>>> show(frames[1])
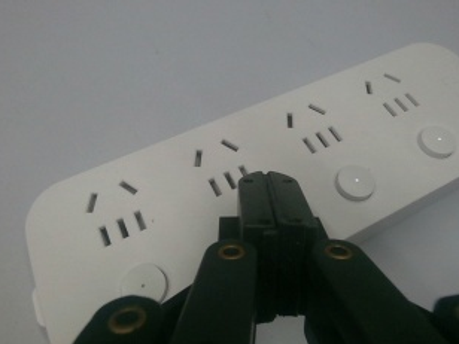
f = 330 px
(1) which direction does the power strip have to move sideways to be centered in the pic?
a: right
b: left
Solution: b
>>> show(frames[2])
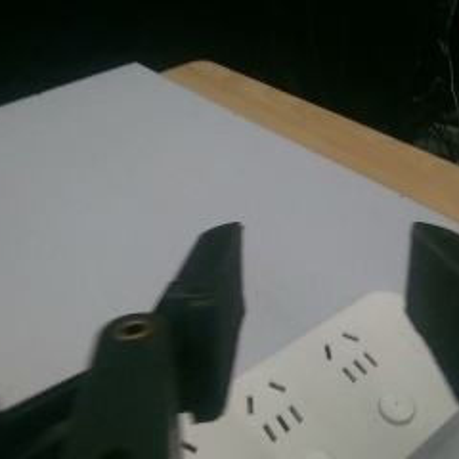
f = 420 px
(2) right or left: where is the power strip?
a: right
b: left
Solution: a
